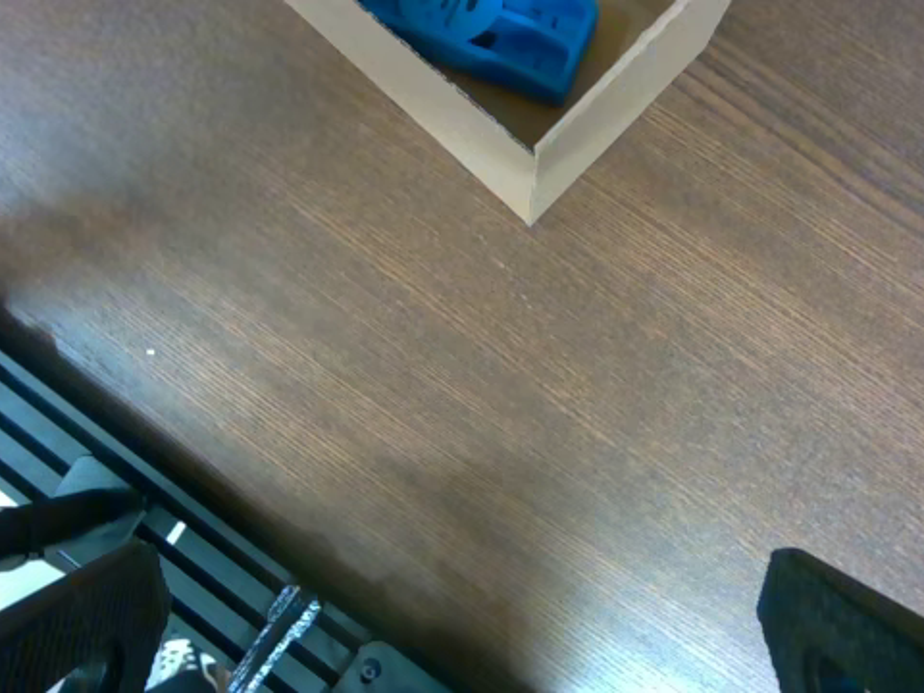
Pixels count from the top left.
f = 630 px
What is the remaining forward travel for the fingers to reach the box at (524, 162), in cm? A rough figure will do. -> Approx. 19 centimetres.
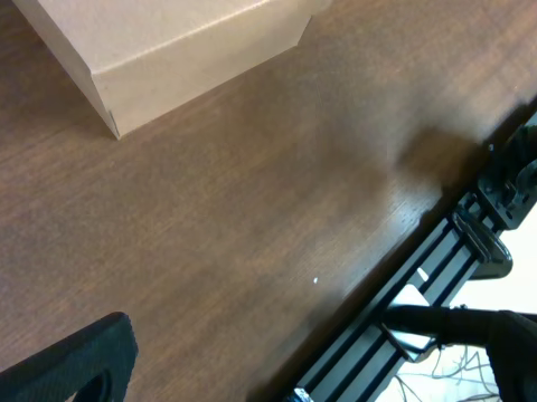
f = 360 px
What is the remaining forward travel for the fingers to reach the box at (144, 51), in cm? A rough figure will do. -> Approx. 15 centimetres.
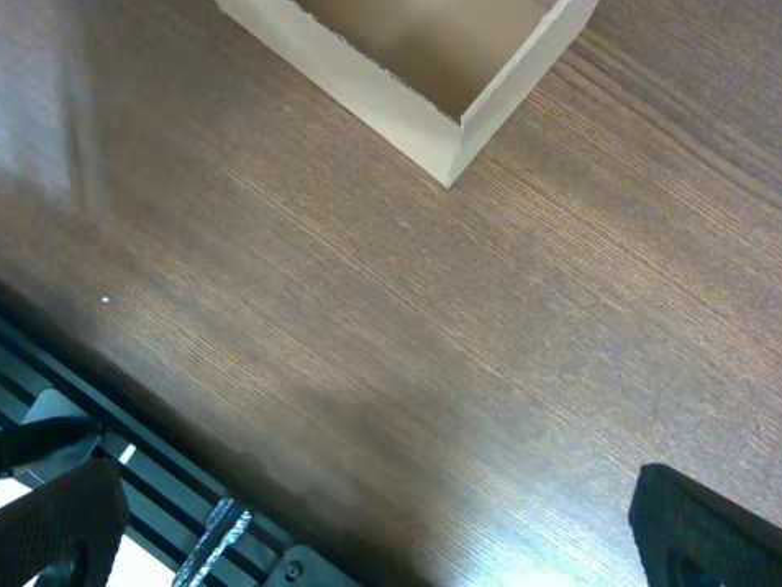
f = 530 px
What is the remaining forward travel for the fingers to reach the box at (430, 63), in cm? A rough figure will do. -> Approx. 30 centimetres.
